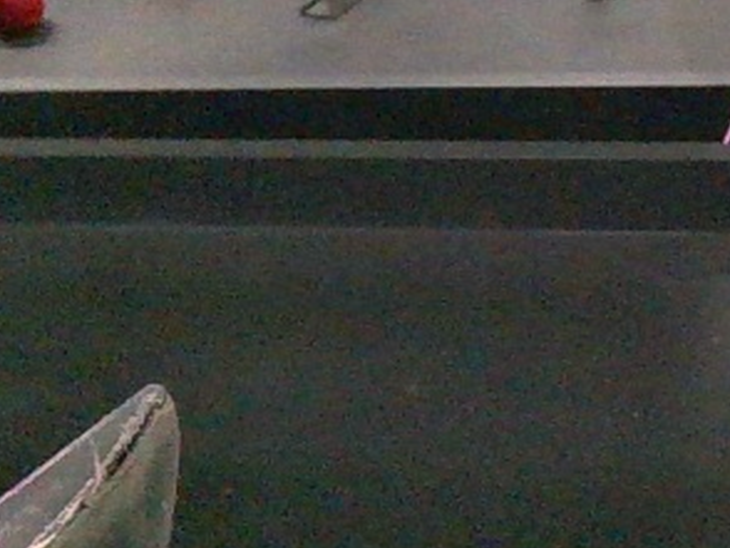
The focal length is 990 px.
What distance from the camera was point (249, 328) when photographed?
740 mm

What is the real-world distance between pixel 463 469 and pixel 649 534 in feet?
0.390

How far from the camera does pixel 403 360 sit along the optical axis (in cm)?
69.5

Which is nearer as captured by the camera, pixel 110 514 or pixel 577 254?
pixel 110 514

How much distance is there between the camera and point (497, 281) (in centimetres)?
75.4

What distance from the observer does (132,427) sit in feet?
0.307

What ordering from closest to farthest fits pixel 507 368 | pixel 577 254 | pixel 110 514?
pixel 110 514
pixel 507 368
pixel 577 254

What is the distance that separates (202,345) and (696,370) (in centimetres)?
34.7

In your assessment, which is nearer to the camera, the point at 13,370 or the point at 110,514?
the point at 110,514

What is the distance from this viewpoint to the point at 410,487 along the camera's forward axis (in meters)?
0.606

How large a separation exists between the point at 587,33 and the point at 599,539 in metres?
0.681

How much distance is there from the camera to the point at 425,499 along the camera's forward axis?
596mm

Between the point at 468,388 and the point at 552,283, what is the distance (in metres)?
0.126

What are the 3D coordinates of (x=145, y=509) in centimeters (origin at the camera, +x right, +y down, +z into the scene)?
(-2.0, 2.1, 9.5)

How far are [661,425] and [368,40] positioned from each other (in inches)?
25.21

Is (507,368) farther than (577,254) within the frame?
No

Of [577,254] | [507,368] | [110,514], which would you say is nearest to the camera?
[110,514]

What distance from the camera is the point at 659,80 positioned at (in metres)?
0.837

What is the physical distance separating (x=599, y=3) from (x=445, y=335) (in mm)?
610

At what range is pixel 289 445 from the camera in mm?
645

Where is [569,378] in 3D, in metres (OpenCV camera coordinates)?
(0.139, 0.071, 0.665)

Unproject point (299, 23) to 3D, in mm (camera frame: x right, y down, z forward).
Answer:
(-76, -296, 1170)

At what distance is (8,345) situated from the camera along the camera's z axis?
2.479ft
